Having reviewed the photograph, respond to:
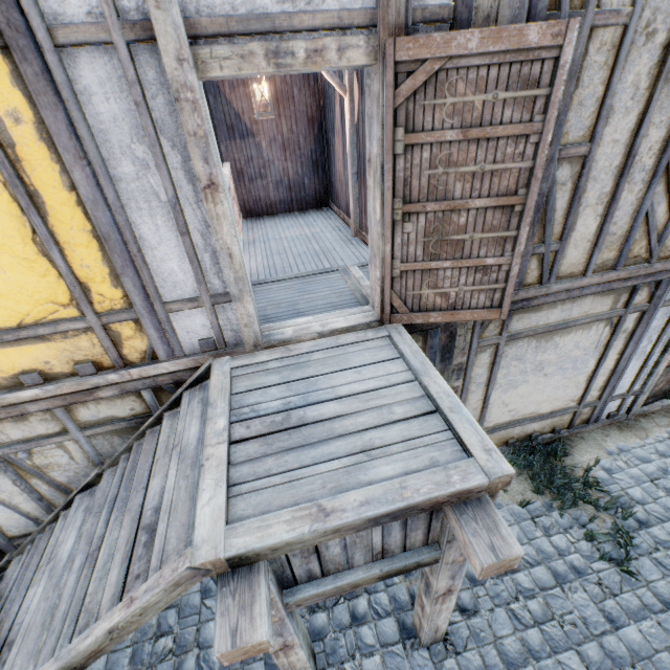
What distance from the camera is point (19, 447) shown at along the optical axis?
128 inches

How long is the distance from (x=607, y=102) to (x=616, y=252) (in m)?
1.67

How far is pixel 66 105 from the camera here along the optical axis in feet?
6.69

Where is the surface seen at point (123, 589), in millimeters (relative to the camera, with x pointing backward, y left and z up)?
(-2020, 1278, -1537)

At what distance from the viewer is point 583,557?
4.23m

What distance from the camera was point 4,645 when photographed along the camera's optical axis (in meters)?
2.70

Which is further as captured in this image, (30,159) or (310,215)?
(310,215)

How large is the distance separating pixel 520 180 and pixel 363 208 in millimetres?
3127

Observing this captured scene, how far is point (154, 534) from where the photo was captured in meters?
2.24

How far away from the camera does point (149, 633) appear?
3943 millimetres

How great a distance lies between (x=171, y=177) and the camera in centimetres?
238

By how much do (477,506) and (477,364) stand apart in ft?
8.28

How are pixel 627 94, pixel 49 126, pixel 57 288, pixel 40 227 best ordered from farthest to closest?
pixel 627 94 → pixel 57 288 → pixel 40 227 → pixel 49 126

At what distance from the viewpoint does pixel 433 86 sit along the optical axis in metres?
2.29

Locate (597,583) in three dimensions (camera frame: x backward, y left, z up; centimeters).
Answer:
(-400, -313, -297)

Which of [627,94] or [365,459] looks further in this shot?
[627,94]

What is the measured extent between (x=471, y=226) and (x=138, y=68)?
258cm

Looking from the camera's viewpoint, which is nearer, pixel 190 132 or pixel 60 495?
pixel 190 132

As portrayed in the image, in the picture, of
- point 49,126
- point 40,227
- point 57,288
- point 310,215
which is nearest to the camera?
point 49,126

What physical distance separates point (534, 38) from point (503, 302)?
76.4 inches

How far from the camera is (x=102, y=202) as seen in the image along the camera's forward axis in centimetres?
235

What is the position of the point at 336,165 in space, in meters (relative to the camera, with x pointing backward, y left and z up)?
(-6.61, -0.03, 3.33)

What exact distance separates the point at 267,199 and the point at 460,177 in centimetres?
583
